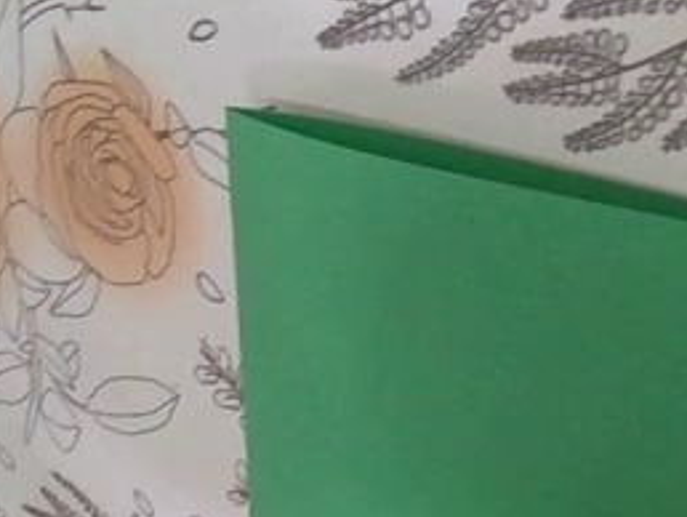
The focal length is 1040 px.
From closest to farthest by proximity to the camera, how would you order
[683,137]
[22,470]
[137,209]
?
1. [683,137]
2. [137,209]
3. [22,470]

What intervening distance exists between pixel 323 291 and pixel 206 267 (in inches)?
0.81

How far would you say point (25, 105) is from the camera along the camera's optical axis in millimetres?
143

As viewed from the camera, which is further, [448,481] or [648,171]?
[448,481]

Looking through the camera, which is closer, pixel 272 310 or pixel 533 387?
pixel 533 387

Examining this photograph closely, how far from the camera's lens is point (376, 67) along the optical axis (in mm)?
103

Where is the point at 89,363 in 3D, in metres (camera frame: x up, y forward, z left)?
(-0.015, 0.150, 0.035)

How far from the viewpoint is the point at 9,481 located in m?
0.17

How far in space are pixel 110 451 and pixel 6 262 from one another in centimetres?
3.1

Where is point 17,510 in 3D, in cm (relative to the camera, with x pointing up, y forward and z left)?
(-4.2, 17.7, 5.3)

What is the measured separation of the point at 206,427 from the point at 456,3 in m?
0.07

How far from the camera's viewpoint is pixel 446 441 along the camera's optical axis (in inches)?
4.21

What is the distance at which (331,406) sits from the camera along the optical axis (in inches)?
4.62

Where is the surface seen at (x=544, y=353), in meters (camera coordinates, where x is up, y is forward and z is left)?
(-0.009, 0.096, -0.019)

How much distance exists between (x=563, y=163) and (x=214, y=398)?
0.06m

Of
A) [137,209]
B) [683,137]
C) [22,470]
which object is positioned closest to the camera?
[683,137]

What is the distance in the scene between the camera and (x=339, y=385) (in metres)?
0.12

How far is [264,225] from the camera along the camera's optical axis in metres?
0.12

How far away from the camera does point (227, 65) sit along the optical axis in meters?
0.12

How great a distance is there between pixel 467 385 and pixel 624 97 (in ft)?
0.11

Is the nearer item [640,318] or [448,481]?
[640,318]

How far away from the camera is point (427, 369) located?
0.11m
